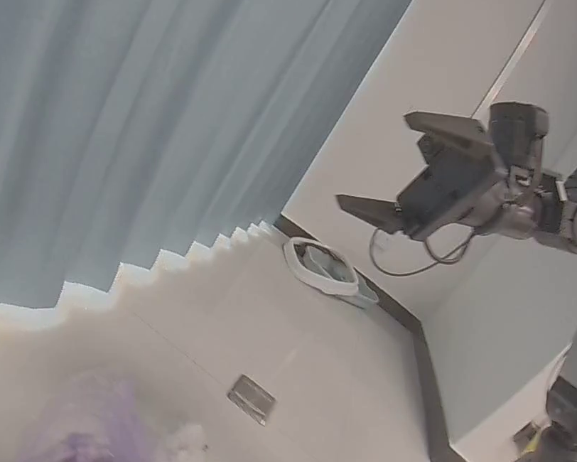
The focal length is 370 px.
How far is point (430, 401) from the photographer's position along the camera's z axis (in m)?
1.397

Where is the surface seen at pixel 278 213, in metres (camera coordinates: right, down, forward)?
(-0.053, -0.102, 2.223)

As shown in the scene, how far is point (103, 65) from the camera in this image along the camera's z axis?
0.481 metres

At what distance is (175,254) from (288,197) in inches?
40.71

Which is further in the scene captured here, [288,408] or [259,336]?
[259,336]

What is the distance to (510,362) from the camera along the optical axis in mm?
1184

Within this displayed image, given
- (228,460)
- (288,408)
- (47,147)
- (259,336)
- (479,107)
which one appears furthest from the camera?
(479,107)

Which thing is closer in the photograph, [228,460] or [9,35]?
[9,35]

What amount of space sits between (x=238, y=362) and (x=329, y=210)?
142.2 cm

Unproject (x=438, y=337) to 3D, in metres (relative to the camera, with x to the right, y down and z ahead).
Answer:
(0.786, 0.504, 1.845)

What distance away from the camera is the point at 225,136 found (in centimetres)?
98.6

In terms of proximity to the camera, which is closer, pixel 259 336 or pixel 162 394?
pixel 162 394

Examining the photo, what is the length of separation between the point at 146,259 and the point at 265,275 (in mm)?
652

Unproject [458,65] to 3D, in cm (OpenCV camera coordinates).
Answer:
(90.6, -88.0, 191.7)

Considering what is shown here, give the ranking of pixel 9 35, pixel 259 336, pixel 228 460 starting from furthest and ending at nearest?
pixel 259 336, pixel 228 460, pixel 9 35

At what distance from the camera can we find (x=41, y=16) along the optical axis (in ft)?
1.058

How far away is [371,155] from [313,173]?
1.114ft

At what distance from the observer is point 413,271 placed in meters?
2.152

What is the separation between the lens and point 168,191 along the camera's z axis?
880mm

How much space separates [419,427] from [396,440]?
22.6 cm

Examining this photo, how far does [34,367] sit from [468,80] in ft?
7.341

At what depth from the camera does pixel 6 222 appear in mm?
488

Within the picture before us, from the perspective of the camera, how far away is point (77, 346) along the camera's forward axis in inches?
25.18
